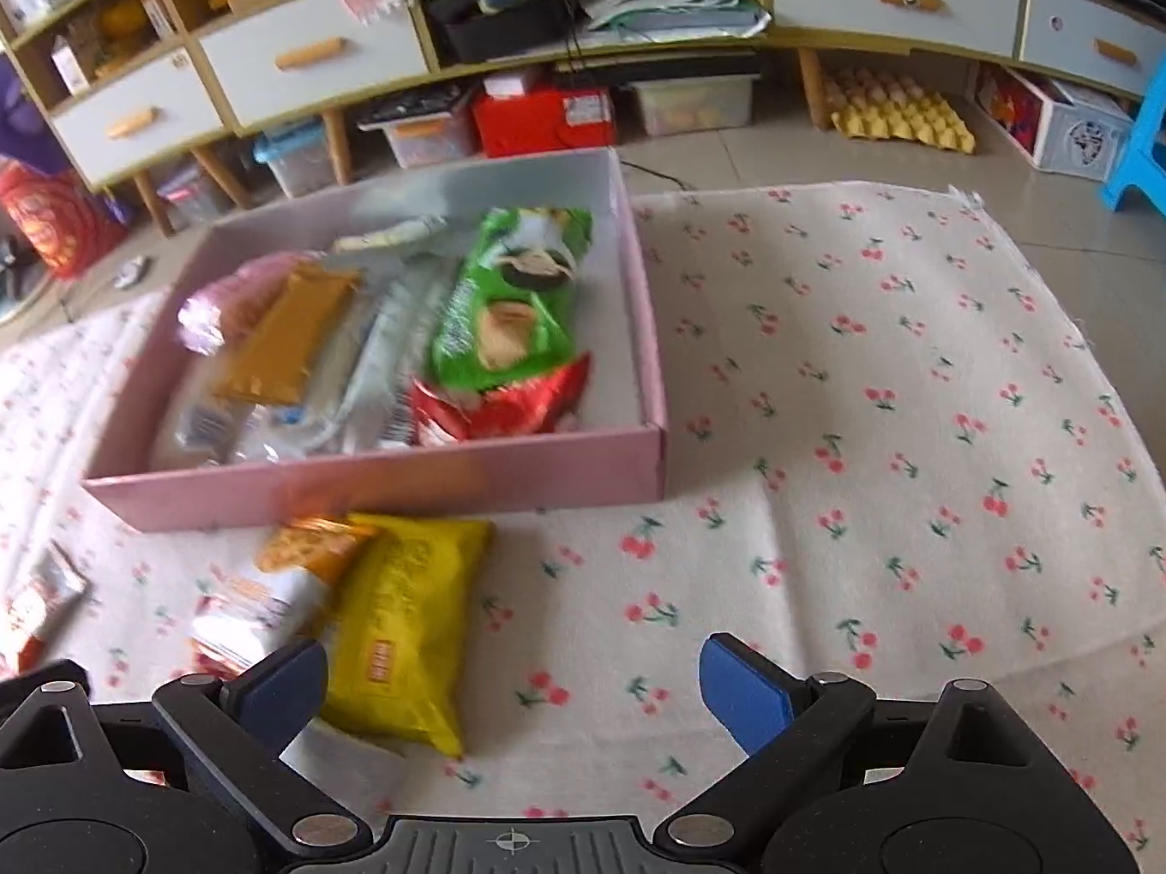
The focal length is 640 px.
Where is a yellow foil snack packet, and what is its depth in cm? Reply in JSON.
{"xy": [395, 638], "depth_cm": 19.8}
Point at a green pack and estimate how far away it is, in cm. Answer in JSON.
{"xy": [505, 325], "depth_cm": 25.0}
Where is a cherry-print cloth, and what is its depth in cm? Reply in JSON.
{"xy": [915, 487], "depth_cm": 21.6}
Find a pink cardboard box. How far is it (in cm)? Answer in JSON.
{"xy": [610, 460], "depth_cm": 21.6}
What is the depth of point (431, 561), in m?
0.218
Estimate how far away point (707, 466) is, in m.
0.242
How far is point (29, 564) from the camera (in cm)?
28.9
